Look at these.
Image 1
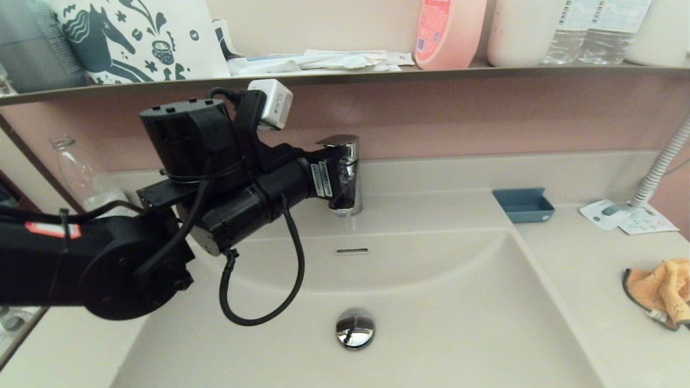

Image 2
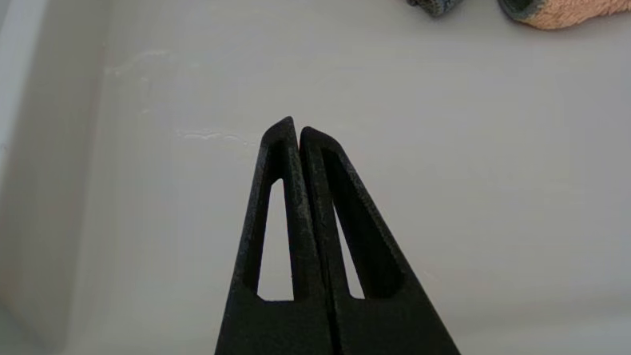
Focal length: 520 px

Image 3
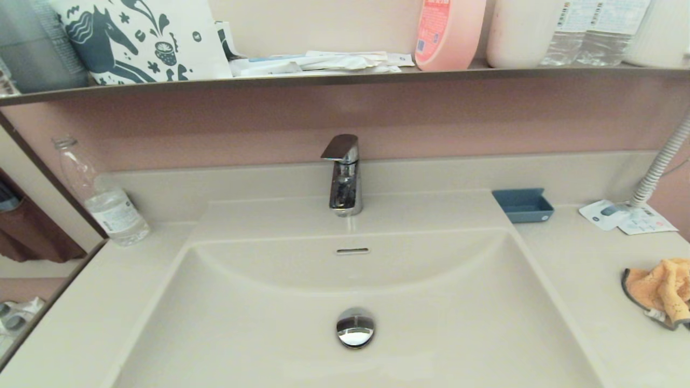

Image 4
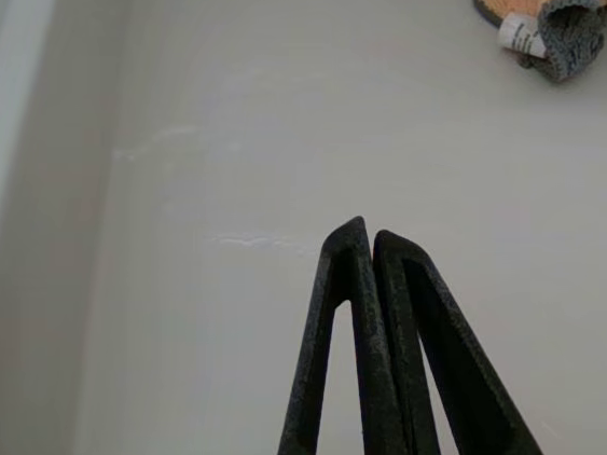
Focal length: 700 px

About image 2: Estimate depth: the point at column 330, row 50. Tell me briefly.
It's 26.4 cm away.
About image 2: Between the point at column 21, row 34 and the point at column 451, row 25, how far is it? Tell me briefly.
Estimated: 20.6 cm.
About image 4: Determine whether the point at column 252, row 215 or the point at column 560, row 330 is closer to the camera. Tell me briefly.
The point at column 560, row 330, it seems.
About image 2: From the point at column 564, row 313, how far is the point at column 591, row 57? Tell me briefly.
Roughly 13.7 cm.
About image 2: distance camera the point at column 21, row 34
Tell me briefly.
That's 19.0 cm.
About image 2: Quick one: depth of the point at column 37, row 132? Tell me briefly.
Close to 18.3 cm.
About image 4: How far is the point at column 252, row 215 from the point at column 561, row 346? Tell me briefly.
They're about 11.2 cm apart.
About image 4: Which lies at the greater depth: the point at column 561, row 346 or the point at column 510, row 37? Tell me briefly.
My answer is the point at column 510, row 37.
